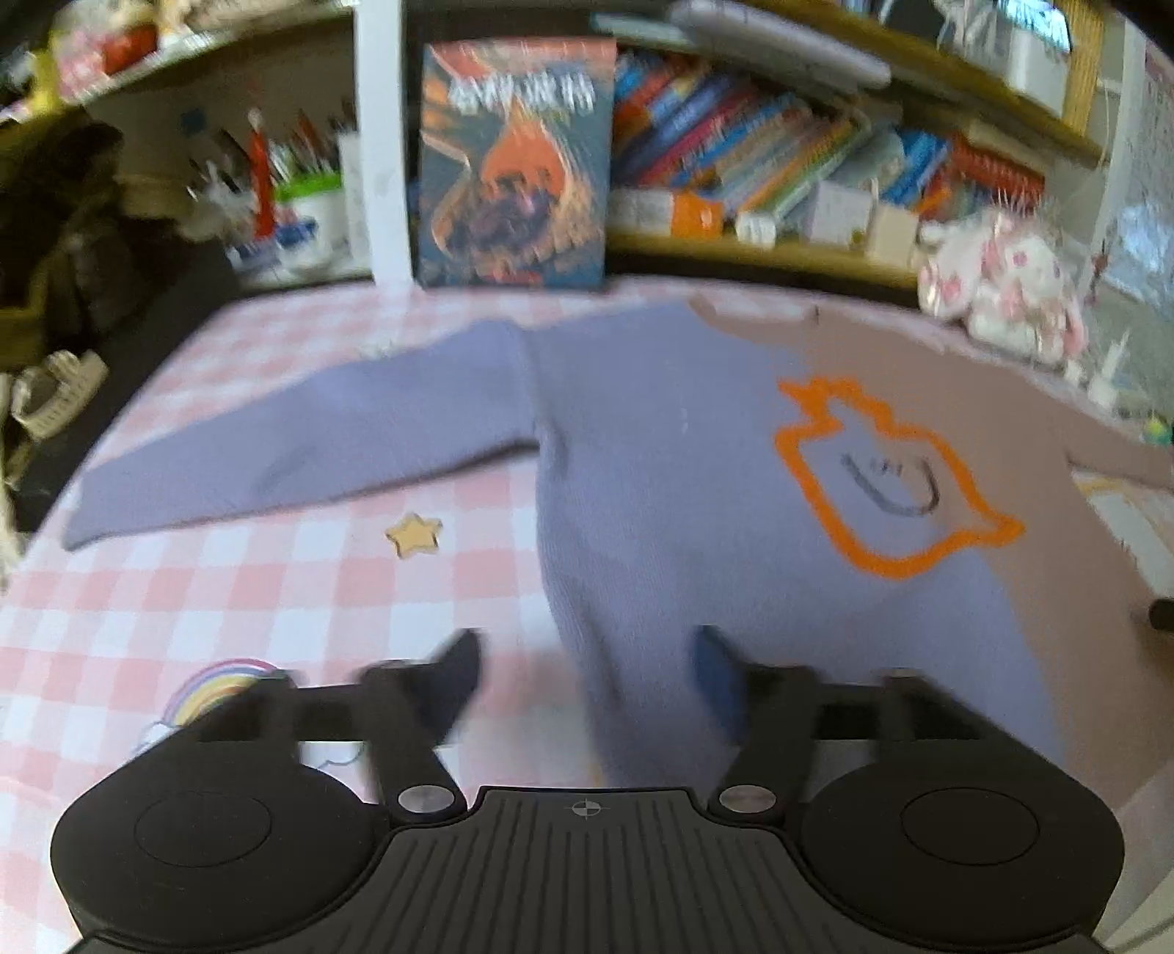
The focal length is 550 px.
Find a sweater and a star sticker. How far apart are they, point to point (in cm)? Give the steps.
Sweater: at (661, 478), depth: about 26.6 cm
Star sticker: at (415, 533), depth: about 23.9 cm
Difference across the image: about 11.6 cm
Depth difference = 26.6 - 23.9 = 2.7 cm
Total distance = sqrt(difference across the image^2 + depth difference^2) = sqrt(11.6^2 + 2.7^2) = 11.9 cm
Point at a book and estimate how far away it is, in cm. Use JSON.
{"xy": [514, 162], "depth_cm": 39.3}
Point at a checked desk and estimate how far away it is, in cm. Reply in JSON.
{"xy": [257, 588], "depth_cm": 20.8}
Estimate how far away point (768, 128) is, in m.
0.476
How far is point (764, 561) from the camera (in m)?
0.229
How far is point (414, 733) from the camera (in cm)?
7.4
